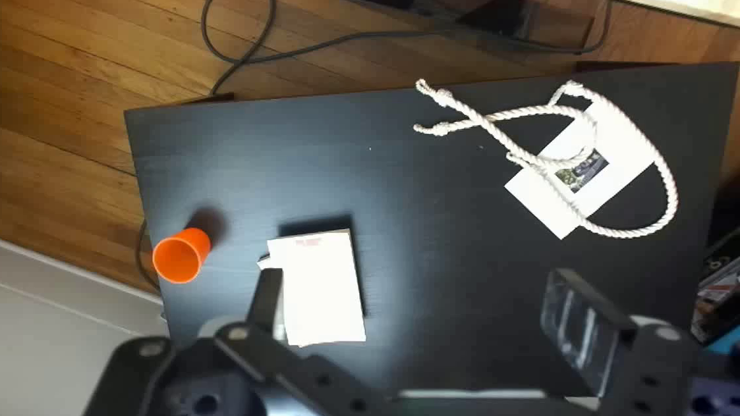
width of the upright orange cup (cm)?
9.9
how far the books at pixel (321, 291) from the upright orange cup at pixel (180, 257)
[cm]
24.7
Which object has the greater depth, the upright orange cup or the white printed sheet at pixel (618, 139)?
upright orange cup
